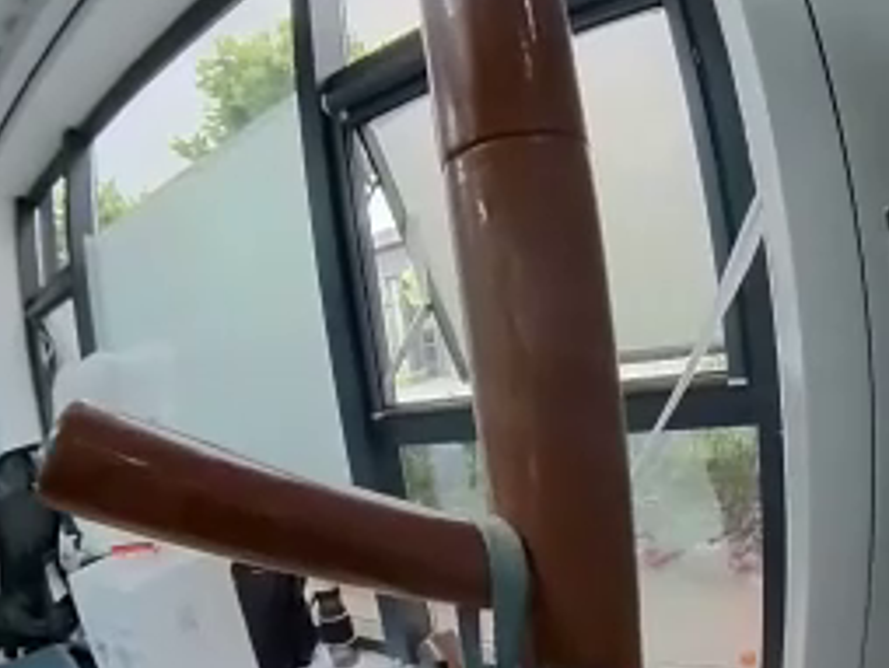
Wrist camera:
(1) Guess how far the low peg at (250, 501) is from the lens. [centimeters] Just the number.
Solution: 7.8
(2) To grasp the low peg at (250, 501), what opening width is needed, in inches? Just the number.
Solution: 0.6
